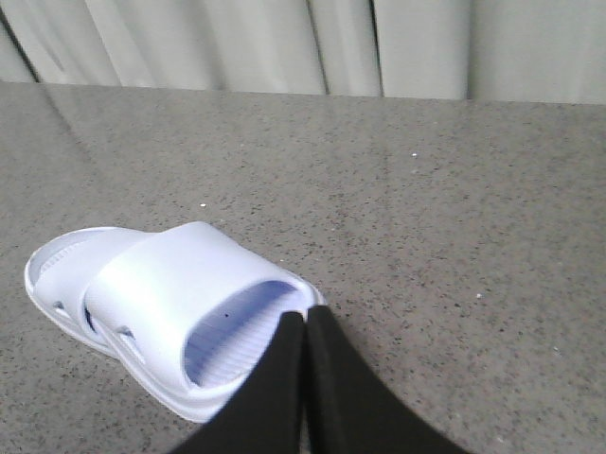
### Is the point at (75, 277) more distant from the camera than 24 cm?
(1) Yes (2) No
1

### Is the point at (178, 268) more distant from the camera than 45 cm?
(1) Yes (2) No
2

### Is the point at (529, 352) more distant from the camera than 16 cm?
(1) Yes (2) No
1

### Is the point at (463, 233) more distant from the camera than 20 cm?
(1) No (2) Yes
2

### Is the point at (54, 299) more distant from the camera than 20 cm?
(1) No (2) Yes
2

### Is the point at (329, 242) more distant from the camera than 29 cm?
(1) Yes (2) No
1

